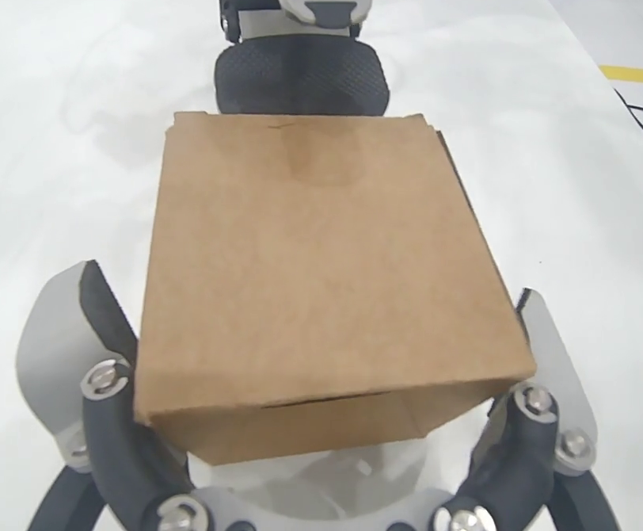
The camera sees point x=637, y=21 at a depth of 1.649 m.
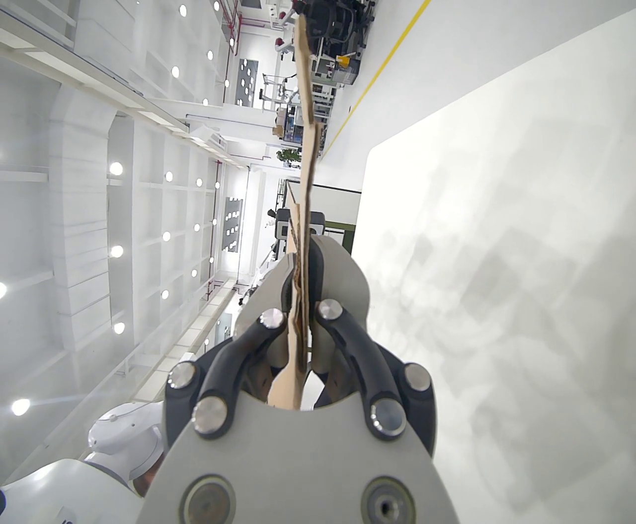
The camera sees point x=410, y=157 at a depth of 0.398 m.
